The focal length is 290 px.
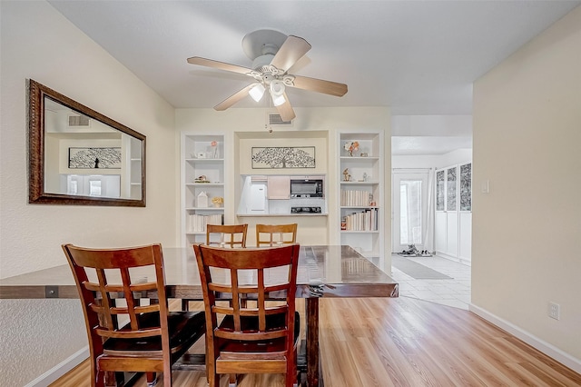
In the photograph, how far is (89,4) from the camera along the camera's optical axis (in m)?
1.86

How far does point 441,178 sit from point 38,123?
7.21 metres

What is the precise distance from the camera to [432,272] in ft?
16.7

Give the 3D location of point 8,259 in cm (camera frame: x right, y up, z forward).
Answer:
(-152, -36, 155)

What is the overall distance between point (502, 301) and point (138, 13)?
12.4ft

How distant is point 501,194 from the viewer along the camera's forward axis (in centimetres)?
267

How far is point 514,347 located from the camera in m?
2.29

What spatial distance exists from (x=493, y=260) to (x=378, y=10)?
247 cm

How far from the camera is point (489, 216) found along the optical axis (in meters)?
2.83

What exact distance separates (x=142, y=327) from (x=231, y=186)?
2.43 m

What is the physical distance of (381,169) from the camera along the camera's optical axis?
12.6 ft

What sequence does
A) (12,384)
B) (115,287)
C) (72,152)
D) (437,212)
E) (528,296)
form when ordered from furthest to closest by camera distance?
(437,212) > (528,296) > (72,152) > (12,384) > (115,287)

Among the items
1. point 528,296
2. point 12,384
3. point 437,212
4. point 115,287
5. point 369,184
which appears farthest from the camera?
point 437,212

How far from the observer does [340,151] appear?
4.08 metres

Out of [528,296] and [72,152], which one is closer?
[72,152]

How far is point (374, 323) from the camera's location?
2768 mm

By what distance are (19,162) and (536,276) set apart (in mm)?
3630

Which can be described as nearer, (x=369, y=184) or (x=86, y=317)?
(x=86, y=317)

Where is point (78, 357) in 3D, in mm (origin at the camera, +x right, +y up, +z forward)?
(-1538, -1189, 2084)

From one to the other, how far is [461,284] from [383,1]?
13.4 feet

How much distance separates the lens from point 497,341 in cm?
240

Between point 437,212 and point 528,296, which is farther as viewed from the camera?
point 437,212

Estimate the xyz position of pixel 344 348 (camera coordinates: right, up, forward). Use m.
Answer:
(0.43, -1.23, 2.28)
